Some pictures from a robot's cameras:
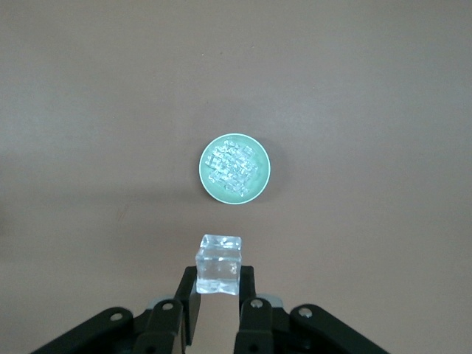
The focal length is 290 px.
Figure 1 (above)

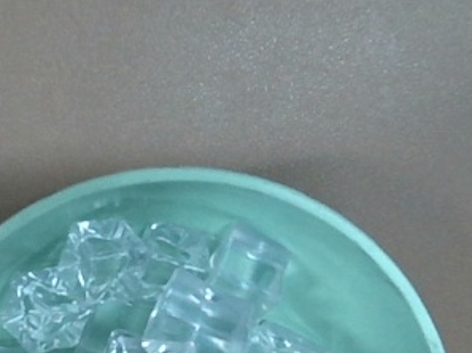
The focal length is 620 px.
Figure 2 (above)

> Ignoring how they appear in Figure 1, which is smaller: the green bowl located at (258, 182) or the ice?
ice
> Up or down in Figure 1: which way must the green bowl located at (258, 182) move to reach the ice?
down
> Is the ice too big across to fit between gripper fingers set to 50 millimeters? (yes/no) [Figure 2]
no
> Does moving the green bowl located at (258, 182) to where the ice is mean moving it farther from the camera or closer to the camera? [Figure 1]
closer
